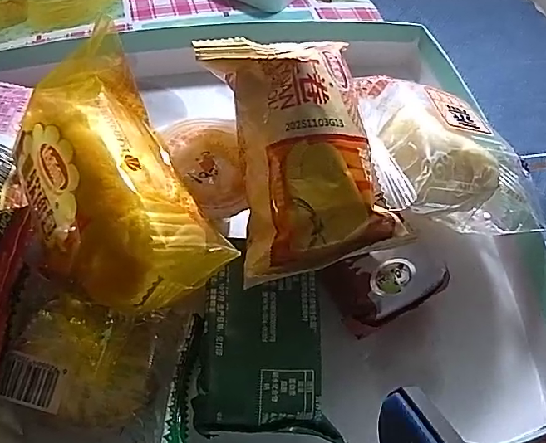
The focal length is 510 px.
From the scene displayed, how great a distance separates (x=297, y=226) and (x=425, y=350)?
0.296ft

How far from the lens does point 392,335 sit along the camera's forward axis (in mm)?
210

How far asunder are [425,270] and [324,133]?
73mm

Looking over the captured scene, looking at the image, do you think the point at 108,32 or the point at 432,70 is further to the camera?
the point at 432,70

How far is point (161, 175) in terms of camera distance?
154 mm

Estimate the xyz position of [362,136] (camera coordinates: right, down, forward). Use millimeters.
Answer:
(32, -30, 179)

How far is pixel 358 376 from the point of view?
19.9 centimetres

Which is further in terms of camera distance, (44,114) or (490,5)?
(490,5)

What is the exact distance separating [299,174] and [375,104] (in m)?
0.066

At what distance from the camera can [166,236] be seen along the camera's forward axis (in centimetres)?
14.3

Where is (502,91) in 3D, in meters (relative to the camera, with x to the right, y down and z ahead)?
(0.159, -0.087, 0.316)

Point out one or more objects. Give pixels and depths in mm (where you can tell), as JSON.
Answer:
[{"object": "dark green packet", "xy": [262, 357], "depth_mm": 172}, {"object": "orange packet", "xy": [312, 175], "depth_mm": 167}, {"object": "clear-wrapped pastry", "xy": [436, 150]}, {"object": "yellow bread packet", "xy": [112, 192], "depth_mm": 141}]

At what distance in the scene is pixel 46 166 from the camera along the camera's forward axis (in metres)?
0.148

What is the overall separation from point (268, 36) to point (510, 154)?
148mm

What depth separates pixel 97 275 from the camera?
0.473ft

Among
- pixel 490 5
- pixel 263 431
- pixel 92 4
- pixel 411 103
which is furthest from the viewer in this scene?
pixel 490 5

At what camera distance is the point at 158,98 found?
0.882ft

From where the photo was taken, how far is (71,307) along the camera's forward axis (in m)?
0.158
